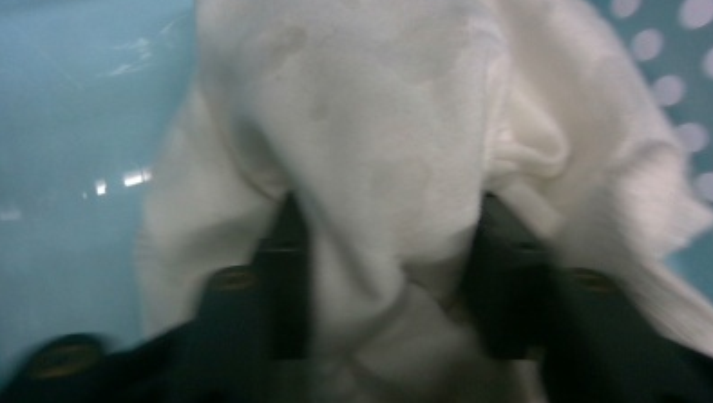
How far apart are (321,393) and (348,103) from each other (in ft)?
0.21

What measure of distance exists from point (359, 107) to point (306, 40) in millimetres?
22

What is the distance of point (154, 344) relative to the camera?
6.0 cm

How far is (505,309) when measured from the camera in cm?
7.4

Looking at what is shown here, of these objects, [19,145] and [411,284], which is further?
[19,145]

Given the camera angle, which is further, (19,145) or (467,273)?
(19,145)

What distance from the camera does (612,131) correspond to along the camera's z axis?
0.09m

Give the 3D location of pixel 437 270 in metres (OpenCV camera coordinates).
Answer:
(0.018, 0.015, 0.086)

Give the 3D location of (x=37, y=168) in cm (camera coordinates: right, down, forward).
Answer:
(-9.1, -0.9, 11.0)

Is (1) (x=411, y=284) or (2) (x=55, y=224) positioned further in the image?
(2) (x=55, y=224)

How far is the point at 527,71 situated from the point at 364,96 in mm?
47

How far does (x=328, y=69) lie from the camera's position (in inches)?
3.48

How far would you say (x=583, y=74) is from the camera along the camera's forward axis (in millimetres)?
95

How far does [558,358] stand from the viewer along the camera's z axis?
0.07 metres

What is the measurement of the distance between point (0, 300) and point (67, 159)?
0.04 meters

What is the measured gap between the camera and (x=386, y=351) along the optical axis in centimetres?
8.3

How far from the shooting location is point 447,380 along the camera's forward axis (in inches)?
3.29

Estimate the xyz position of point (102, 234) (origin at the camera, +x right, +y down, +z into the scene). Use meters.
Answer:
(-0.071, 0.009, 0.109)

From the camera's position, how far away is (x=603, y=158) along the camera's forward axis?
0.09 m
